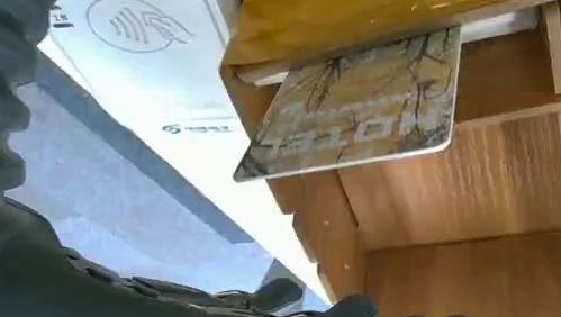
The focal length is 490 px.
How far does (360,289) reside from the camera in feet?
0.76

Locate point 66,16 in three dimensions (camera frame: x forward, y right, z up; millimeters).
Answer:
(215, -85, 56)

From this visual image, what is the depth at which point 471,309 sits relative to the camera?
0.660 feet

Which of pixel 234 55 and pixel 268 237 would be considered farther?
pixel 268 237

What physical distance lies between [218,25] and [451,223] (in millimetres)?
135

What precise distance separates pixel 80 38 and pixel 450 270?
0.19 metres

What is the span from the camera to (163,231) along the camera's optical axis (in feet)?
7.28

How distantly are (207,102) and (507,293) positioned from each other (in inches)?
6.49

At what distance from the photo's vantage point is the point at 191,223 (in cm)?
213.6

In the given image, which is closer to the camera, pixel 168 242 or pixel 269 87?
pixel 269 87

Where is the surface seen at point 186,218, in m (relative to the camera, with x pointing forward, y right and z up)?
(2.107, -0.389, -0.257)

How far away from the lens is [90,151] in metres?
1.82

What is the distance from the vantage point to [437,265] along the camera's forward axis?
22.3 cm

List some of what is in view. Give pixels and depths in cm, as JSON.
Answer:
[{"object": "hotel card", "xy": [365, 108], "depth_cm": 12.1}]

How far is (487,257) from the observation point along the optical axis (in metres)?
0.21

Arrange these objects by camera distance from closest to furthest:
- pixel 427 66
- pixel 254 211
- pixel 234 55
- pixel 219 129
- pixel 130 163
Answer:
pixel 427 66 < pixel 234 55 < pixel 219 129 < pixel 254 211 < pixel 130 163

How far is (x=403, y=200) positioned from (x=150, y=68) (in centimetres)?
12.9

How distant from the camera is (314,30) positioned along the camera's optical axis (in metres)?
0.16
